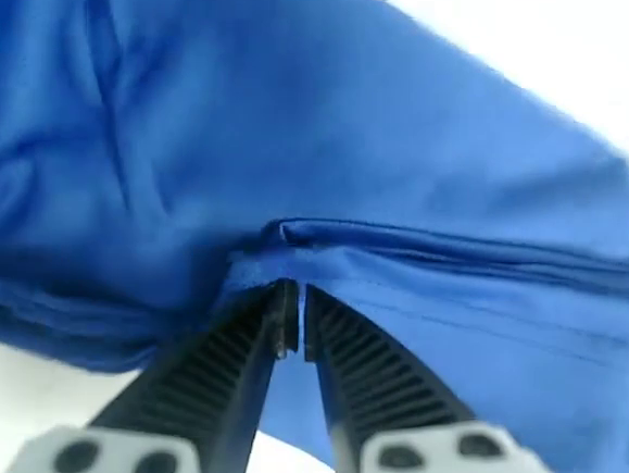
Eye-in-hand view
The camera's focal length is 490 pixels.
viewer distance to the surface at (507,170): 141 mm
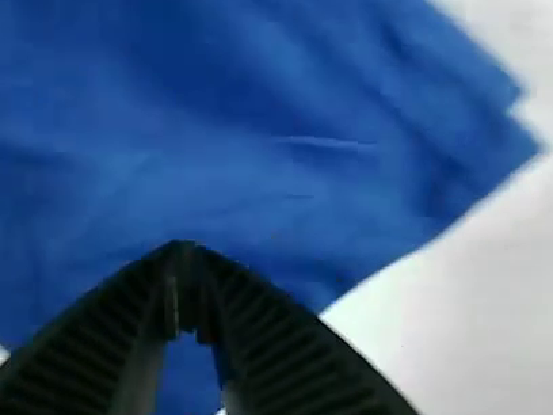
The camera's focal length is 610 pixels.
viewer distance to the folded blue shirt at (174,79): 182 mm
